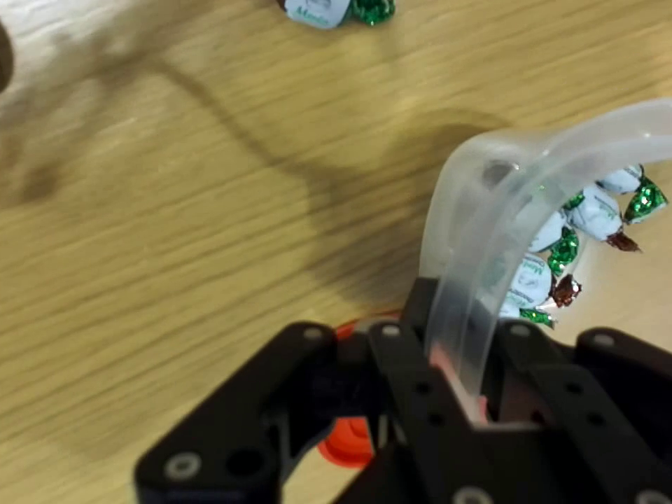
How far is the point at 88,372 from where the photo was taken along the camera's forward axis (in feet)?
0.84

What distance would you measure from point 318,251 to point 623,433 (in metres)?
0.18

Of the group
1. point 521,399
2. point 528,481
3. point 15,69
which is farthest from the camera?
point 15,69

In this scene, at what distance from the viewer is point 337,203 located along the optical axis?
0.24 metres

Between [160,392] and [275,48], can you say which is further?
[160,392]

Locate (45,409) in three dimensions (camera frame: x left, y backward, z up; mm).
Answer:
(147, -262, -80)

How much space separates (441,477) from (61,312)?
216 mm

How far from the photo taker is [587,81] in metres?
0.24

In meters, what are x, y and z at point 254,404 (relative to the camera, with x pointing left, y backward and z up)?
(0.016, -0.099, -0.029)

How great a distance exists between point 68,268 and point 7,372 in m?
0.07

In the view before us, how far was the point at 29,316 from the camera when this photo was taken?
9.24 inches

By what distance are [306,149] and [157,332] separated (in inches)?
4.62

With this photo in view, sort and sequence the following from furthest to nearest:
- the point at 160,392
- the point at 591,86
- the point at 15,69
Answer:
1. the point at 160,392
2. the point at 591,86
3. the point at 15,69

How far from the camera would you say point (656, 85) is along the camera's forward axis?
0.802ft

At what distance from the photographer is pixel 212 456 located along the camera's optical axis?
86 mm

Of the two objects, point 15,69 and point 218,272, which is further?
point 218,272

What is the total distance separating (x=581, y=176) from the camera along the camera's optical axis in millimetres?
123

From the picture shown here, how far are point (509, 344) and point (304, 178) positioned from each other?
133 mm

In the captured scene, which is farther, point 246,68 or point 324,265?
point 324,265

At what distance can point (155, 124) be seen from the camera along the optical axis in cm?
20.4

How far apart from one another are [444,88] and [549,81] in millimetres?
51

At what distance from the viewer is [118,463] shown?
0.29m

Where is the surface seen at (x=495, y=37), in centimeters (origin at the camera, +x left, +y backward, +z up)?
(-6.7, -21.6, 9.0)
